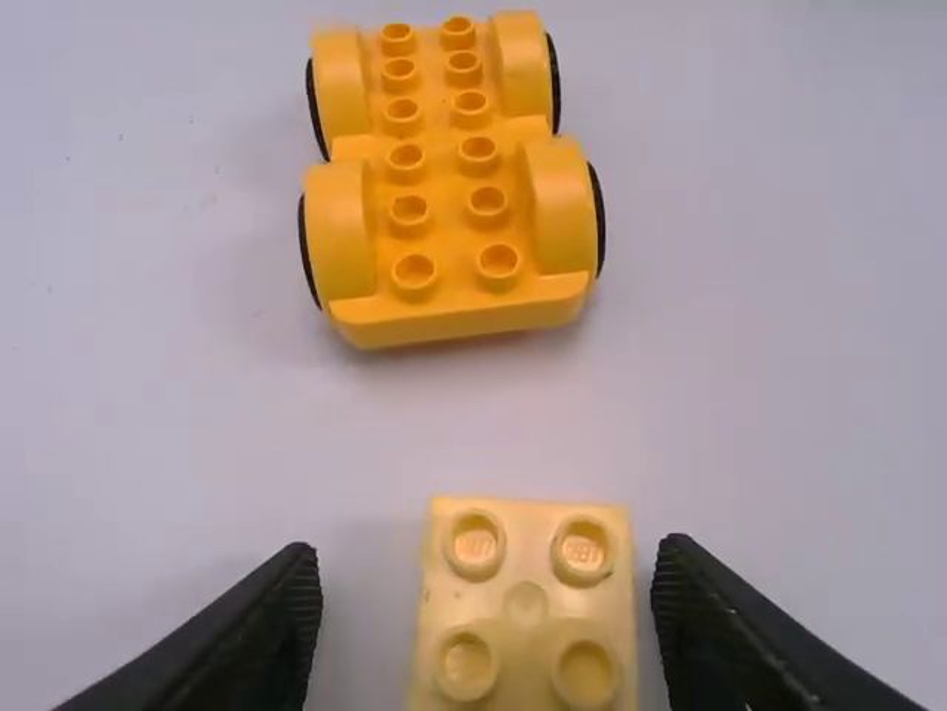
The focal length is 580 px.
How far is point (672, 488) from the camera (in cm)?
11.3
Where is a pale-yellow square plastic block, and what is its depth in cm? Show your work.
Pixel: (526, 630)
Edges: (420, 603), (635, 603)
Apparent size = 635 - 420 = 215 px
True size: about 3.1 cm
Distance from the camera = focal length * true size / apparent size = 580 * 3.1 / 215 = 8.4 cm
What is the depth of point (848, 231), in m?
0.14
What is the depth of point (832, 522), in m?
0.11
